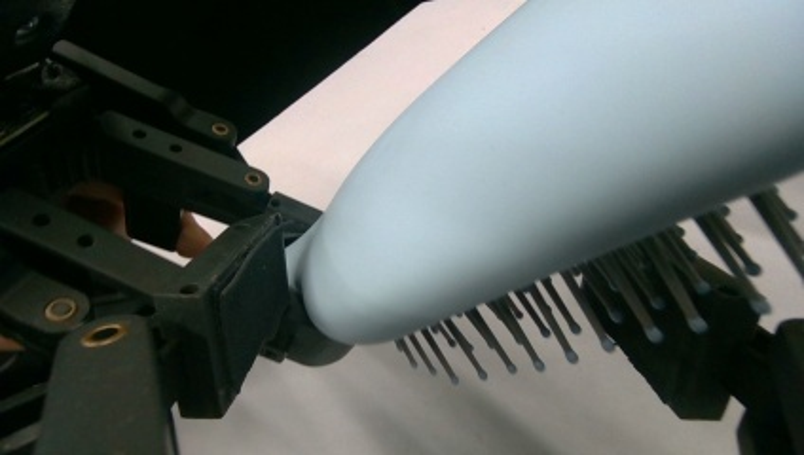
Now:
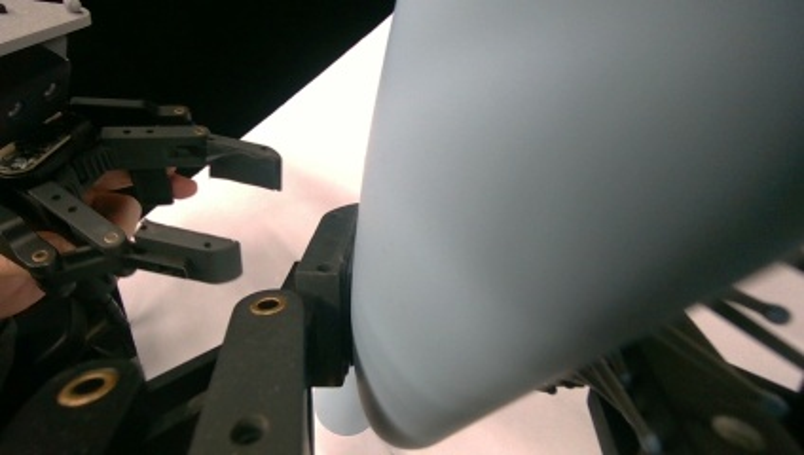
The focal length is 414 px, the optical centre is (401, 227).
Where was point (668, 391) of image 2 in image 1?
on the gripper
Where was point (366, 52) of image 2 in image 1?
[366, 60]
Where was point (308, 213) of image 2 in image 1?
hidden
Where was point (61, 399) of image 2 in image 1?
on the gripper
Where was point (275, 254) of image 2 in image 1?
hidden
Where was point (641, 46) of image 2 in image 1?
out of view
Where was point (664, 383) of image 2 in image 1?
on the gripper
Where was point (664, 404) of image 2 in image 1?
on the gripper
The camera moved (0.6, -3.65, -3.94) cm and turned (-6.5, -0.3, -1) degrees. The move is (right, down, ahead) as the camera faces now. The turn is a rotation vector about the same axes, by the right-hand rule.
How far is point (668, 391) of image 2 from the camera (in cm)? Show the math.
In image 1: it moves with the camera, so can't triangulate
Estimated depth ≈ 5.7 cm
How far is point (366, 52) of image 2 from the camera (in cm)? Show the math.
In image 1: (366, 60)
Lens distortion: small
Corrected for the turn = (366, 60) rotated by (6.5, 0.3, 1) degrees = (370, 2)
Parallax in y = 2 - 52 = -50 px
Pixels from centre = 2 - 227 = -225 px
Depth = (focal length · move down - pixels from centre · move ahead) / parallax = (414 · (-3.65) - (-225) · (-3.94)) / (-50) = (-1511.1 - 886.5) / (-50) = -2397.6 / (-50) = 48.0 cm
